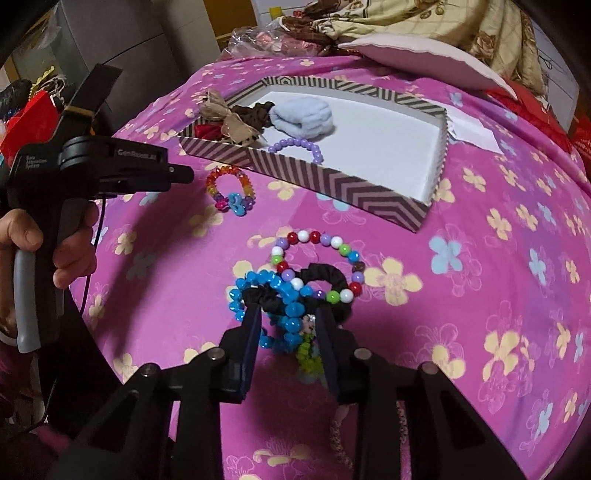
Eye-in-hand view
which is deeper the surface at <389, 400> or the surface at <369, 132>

That would be the surface at <369, 132>.

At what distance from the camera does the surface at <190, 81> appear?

Close to 56.7cm.

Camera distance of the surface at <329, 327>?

9.5cm from the camera.

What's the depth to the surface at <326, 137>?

Roughly 25.4cm from the viewpoint.

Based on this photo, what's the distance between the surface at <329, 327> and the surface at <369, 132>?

26.0cm or so.

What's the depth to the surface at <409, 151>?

Estimated at 22.1cm.

